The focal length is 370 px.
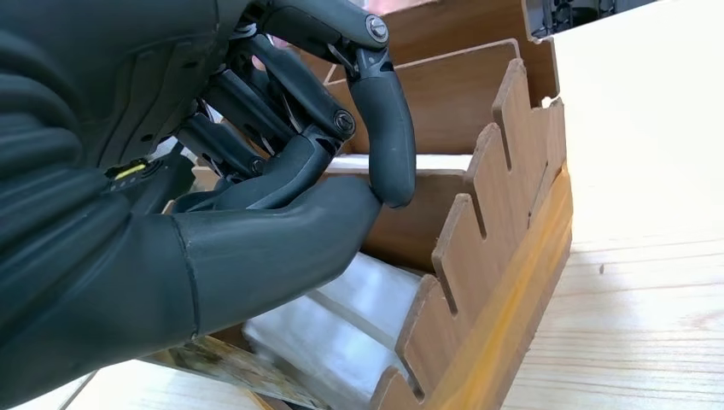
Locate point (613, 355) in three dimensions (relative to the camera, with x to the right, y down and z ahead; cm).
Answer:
(10.6, 6.2, 15.4)

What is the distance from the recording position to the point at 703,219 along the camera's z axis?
0.594 feet

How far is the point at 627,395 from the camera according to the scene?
14.2 cm

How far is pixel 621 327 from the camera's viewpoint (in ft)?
0.53

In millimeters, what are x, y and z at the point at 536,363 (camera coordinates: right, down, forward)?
(78, 70, 164)

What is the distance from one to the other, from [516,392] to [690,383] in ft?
0.20

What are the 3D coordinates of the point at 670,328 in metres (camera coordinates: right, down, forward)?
(0.129, 0.050, 0.153)

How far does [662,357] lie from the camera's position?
0.15 meters

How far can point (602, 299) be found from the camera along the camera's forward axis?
0.569 feet

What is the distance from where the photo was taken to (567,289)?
0.604 feet

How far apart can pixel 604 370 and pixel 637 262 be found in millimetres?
60

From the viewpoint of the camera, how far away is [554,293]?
7.30 inches

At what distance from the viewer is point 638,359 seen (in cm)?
14.9

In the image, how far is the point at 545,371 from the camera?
0.527 ft
